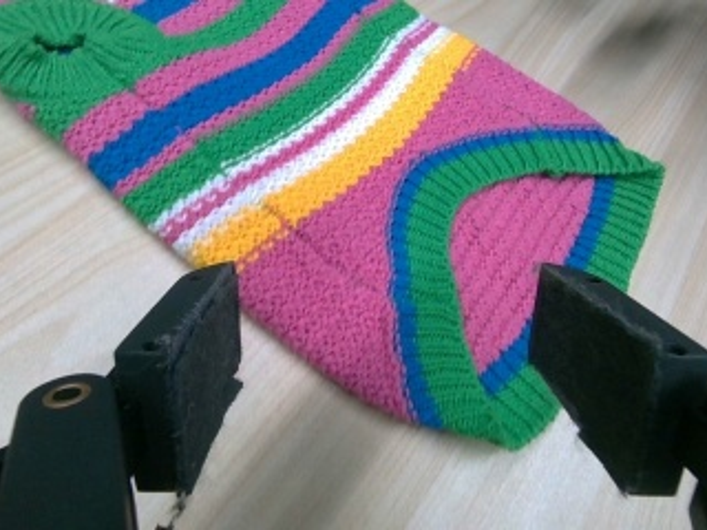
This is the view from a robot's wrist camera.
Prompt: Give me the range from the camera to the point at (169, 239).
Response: The z-distance from the camera to the point at (169, 239) is 0.153 meters.

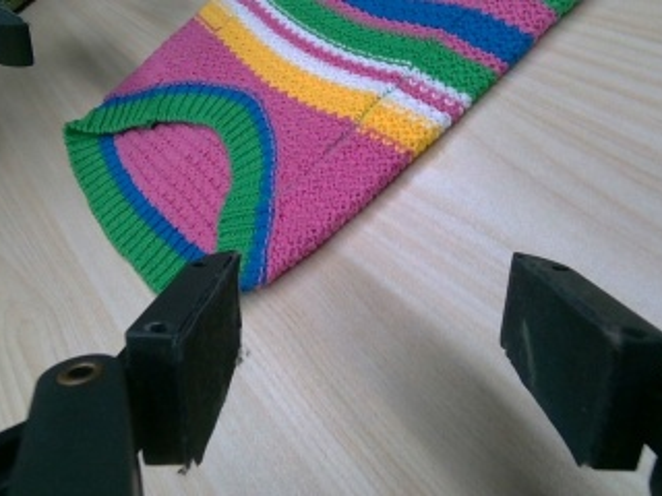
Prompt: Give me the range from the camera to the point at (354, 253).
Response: The z-distance from the camera to the point at (354, 253) is 0.159 meters.

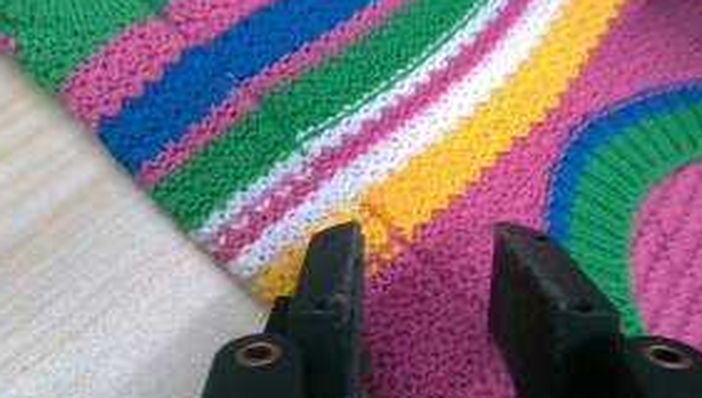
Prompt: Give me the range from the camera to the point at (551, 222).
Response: The z-distance from the camera to the point at (551, 222) is 0.112 meters.

